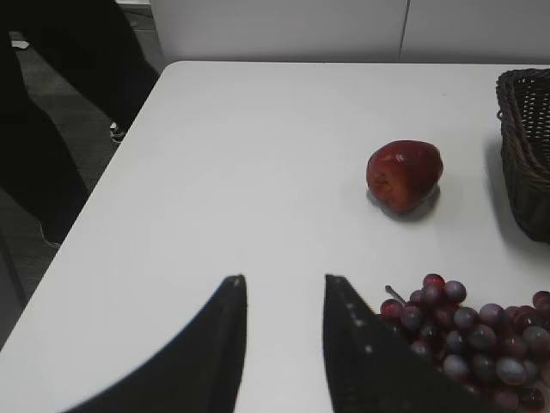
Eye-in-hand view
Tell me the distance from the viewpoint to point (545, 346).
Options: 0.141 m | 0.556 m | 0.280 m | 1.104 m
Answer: 0.280 m
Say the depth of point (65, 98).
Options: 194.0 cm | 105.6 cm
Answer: 194.0 cm
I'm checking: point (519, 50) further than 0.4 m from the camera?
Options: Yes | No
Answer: Yes
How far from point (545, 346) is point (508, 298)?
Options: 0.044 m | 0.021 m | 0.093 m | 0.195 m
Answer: 0.093 m
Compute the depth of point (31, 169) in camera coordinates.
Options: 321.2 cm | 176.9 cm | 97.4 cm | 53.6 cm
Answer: 97.4 cm
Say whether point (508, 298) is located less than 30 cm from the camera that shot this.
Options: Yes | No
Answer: No
